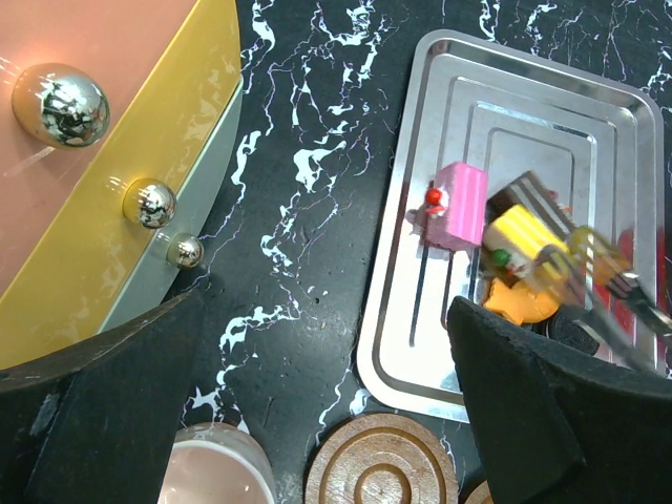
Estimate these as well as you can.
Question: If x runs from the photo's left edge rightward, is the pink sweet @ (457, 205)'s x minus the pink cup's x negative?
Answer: no

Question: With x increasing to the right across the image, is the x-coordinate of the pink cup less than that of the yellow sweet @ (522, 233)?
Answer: yes

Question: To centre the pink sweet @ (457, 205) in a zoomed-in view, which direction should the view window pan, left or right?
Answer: right

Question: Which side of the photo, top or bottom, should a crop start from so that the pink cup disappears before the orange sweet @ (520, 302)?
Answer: bottom

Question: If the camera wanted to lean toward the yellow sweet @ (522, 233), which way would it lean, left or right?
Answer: right

